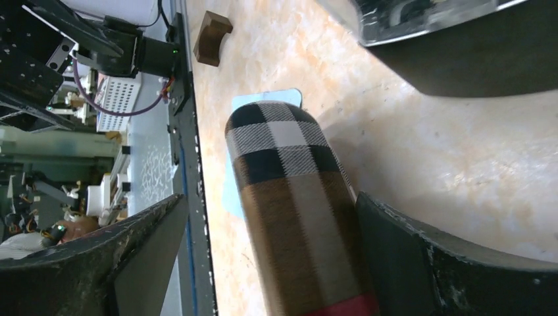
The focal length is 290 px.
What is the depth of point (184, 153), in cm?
48.5
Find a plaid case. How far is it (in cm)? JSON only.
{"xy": [296, 210], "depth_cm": 13.2}
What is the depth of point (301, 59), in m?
0.25
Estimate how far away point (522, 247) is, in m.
0.12
